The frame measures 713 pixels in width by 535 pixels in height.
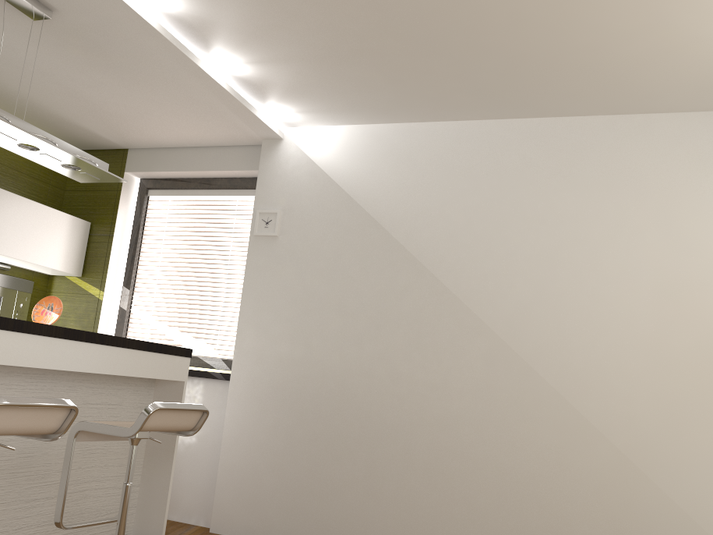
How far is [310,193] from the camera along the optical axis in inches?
184

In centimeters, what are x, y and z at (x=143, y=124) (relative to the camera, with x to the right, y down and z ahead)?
(-149, -100, 484)

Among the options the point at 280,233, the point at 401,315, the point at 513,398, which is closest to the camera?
the point at 513,398

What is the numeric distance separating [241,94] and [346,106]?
671mm

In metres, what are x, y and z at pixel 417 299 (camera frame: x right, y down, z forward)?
(0.38, 0.20, 4.28)

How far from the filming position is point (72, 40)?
3700 mm

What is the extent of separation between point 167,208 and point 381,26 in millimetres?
2708

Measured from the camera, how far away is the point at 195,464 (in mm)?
4683

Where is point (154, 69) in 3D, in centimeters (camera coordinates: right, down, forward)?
(-115, -113, 394)

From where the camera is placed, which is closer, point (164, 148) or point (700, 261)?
point (700, 261)

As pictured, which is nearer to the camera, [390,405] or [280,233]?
[390,405]

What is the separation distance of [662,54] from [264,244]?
266cm

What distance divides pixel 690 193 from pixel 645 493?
5.43 feet

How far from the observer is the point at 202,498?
4618mm

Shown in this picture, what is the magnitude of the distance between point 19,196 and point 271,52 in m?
2.19

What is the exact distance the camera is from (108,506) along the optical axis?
3.81m

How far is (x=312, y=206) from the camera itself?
466 centimetres

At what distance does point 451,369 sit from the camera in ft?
13.5

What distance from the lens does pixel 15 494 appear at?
10.5ft

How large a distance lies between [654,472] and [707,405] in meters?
0.45

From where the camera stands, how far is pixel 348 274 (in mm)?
4469

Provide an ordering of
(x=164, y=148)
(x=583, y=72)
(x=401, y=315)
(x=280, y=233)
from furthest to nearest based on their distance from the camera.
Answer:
(x=164, y=148) > (x=280, y=233) > (x=401, y=315) > (x=583, y=72)

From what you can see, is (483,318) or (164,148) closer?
(483,318)
